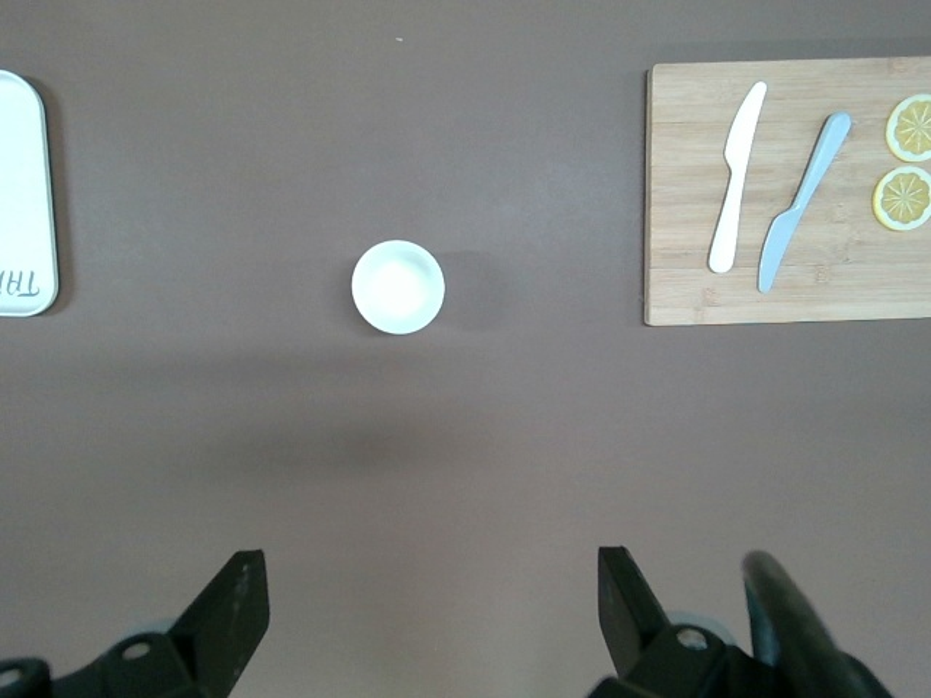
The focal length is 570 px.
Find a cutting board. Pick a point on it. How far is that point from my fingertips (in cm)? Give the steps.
Where the fingertips would meet: pixel (431, 556), depth ≈ 16.4 cm
Cutting board: pixel (848, 268), depth ≈ 53.7 cm
Forward = object depth - fingertip depth = 53.7 - 16.4 = 37.3 cm
Right of the fingertips ≈ 37.7 cm
Down from the fingertips ≈ -14.0 cm
Distance = sqrt(forward^2 + right^2 + down^2) = sqrt(37.3^2 + 37.7^2 + (-14.0)^2) = 54.9 cm
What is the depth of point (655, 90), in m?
0.507
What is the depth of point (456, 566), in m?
0.586
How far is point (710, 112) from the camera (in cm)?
51.1
